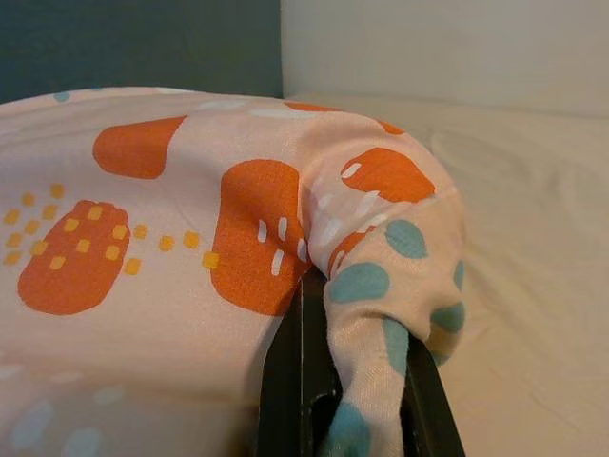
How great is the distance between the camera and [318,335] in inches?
2.80

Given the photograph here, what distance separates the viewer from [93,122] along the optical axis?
0.134 metres

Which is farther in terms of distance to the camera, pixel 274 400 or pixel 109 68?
pixel 109 68

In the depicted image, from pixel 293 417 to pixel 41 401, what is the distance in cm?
7.0

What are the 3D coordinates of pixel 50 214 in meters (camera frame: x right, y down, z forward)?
(-0.080, -0.003, 0.121)

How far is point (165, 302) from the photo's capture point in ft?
0.343

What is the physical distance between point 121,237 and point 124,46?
446mm

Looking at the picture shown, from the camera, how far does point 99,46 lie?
1.424 feet

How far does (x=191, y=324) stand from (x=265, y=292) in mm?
21

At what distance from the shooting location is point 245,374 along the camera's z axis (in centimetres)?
9.2

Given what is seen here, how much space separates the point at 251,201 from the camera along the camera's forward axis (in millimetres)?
111

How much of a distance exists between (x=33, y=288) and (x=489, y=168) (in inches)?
21.22

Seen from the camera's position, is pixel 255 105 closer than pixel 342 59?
Yes

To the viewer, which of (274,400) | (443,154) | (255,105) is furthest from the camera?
(443,154)

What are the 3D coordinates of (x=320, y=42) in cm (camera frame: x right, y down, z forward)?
(3.1, -39.4, 85.0)

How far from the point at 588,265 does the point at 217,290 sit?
15.88 inches

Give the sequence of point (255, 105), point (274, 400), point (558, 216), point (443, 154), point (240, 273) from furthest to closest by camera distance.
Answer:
1. point (443, 154)
2. point (558, 216)
3. point (255, 105)
4. point (240, 273)
5. point (274, 400)

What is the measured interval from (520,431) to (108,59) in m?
0.531

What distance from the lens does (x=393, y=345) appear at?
66mm

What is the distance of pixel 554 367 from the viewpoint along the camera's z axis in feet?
0.961

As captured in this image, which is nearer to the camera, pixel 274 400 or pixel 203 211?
pixel 274 400

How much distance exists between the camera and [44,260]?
4.50 inches

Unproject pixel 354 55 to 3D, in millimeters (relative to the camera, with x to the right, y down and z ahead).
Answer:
(106, -365, 850)
